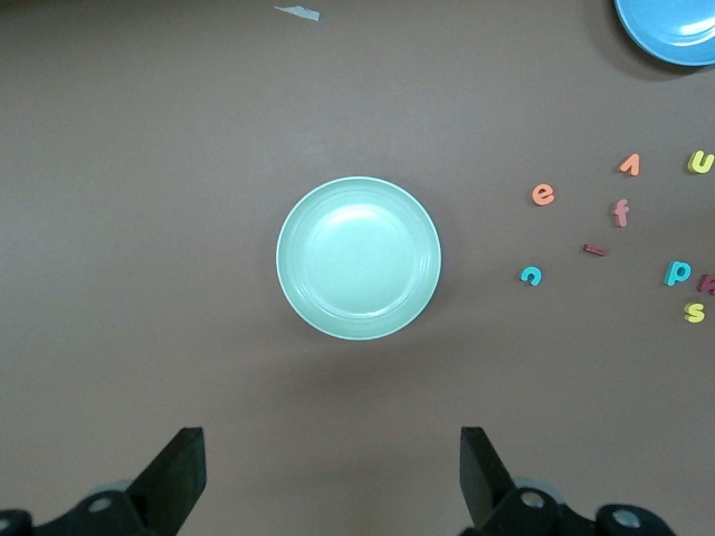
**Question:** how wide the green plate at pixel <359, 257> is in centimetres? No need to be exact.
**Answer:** approx. 20 centimetres

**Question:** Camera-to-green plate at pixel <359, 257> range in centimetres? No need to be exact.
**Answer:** approx. 54 centimetres

